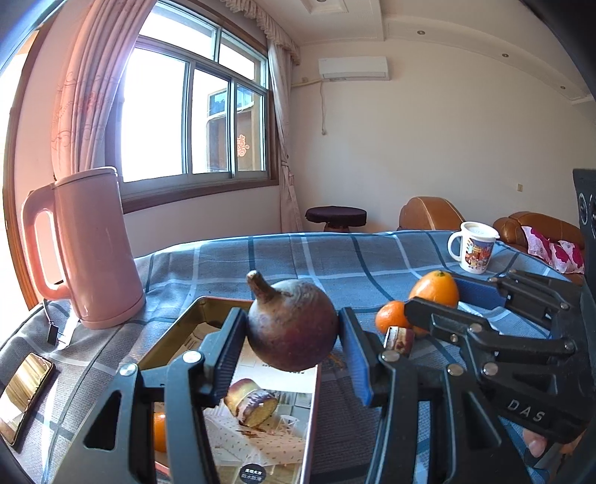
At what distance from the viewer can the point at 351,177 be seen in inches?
93.13

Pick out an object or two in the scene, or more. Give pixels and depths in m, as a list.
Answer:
- blue checked tablecloth (335, 260): 0.422 m
- small tangerine (389, 317): 0.238 m

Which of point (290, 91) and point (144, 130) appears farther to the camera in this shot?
point (290, 91)

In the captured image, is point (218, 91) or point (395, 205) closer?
point (218, 91)

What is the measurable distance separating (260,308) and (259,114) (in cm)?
245.1

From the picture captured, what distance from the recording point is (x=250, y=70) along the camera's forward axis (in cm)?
181.2

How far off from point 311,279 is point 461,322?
0.967 feet

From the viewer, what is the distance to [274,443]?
0.130m

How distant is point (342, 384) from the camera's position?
7.40 inches

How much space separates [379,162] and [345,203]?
0.613 metres

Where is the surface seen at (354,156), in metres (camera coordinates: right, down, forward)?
(0.691, -1.085, 2.279)

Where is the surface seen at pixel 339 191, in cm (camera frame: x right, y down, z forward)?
(54.4, -71.6, 246.5)

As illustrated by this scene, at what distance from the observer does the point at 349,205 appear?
2.475m

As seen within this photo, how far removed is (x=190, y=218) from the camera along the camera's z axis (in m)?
1.321

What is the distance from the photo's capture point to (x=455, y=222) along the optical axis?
1117 millimetres

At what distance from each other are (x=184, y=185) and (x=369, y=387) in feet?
4.830

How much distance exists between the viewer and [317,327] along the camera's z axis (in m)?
0.101

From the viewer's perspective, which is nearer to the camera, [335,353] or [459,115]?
[335,353]
